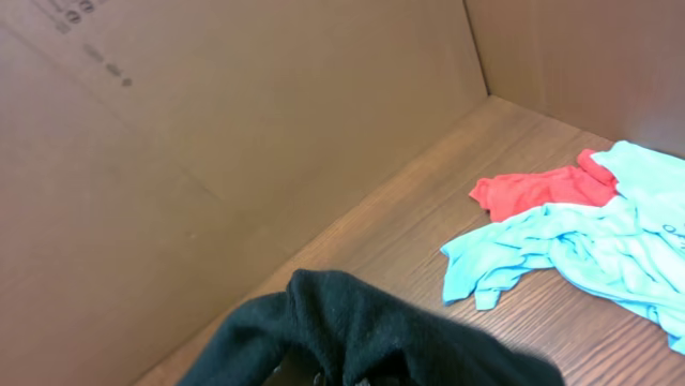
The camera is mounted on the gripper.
Between the surface at (138, 46) and the red cloth at (535, 192), the object deeper in the scene is the red cloth at (535, 192).
Between the light blue cloth at (579, 252) and the surface at (148, 276), the object deeper in the scene is the surface at (148, 276).
Between the surface at (392, 145) and the surface at (516, 247), the object deeper in the scene is the surface at (392, 145).
Between the surface at (339, 55) and the surface at (533, 290), the object deeper in the scene is the surface at (339, 55).
Measured from the camera, the surface at (309, 263) is 33.8 in away.
distance from the red cloth at (535, 192) to the light blue cloth at (579, 252) is roughly 5.0 in
The distance separating the surface at (533, 290) and the surface at (339, 55) is roughly 21.6 in.
